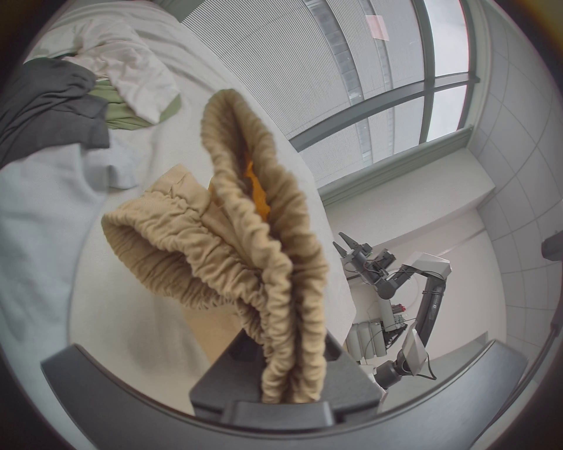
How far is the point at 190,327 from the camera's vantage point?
13.5 centimetres

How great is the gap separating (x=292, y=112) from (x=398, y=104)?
98.6 cm

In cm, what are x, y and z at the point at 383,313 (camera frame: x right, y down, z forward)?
(151.7, 132.0, 179.3)

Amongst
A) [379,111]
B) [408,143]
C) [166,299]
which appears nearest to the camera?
[166,299]

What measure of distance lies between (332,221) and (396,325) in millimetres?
1841

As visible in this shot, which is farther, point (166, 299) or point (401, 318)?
point (401, 318)

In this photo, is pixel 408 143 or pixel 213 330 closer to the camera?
pixel 213 330

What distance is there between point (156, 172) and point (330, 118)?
1.500 meters

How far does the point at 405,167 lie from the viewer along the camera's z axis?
155.5 cm

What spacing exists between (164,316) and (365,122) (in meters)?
1.758

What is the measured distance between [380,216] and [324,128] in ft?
4.294

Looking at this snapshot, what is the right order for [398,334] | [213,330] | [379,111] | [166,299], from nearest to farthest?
1. [166,299]
2. [213,330]
3. [379,111]
4. [398,334]

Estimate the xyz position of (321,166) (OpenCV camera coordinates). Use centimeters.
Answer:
(45.1, -65.8, 160.9)

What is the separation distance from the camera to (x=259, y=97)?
919 millimetres

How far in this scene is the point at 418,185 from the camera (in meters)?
1.560

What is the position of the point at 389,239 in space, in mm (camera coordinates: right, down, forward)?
(1376, 182, 1677)

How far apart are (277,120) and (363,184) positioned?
1326 mm

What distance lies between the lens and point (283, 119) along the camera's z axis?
1.143 m

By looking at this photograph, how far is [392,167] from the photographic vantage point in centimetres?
155.2

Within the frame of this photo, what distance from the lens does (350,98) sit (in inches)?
39.93

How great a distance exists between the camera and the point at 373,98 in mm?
990

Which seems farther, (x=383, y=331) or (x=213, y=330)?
(x=383, y=331)

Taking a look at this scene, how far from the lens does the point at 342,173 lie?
1.764 meters
